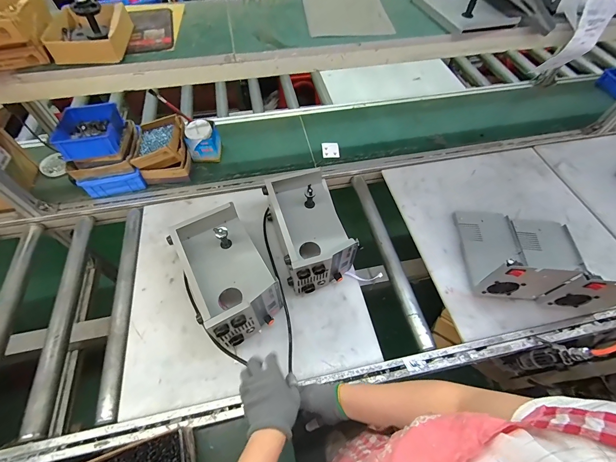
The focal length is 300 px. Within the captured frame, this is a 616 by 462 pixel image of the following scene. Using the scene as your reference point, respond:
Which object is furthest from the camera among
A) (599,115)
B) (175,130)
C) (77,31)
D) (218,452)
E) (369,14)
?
(599,115)

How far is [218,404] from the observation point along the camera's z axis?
0.636 meters

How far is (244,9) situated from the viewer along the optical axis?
0.800 metres

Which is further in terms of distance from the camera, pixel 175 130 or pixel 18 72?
pixel 175 130

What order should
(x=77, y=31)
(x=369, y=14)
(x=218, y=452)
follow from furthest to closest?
(x=369, y=14) → (x=77, y=31) → (x=218, y=452)

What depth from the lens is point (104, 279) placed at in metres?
1.239

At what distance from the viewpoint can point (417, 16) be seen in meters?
0.802

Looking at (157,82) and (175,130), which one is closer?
(157,82)

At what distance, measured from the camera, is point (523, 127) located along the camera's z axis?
1.186m

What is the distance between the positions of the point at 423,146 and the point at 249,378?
0.973m

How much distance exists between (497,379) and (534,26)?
1.288 m

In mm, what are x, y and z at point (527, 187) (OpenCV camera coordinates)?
(740, -146, 996)

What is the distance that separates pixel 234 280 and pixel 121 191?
0.547 m

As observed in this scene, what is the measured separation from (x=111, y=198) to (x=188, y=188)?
240mm

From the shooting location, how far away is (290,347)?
66.5 cm

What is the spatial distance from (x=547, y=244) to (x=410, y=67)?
36.05 inches

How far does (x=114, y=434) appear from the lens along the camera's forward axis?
60.7 cm

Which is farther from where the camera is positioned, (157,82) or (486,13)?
(486,13)

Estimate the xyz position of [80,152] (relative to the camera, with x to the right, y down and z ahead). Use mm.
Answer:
(-633, -217, 821)

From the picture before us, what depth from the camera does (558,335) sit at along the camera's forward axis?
29.15 inches

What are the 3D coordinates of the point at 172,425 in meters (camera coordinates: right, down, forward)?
(-0.283, 0.406, 0.617)

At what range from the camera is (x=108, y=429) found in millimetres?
611

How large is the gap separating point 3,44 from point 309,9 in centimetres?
67.6
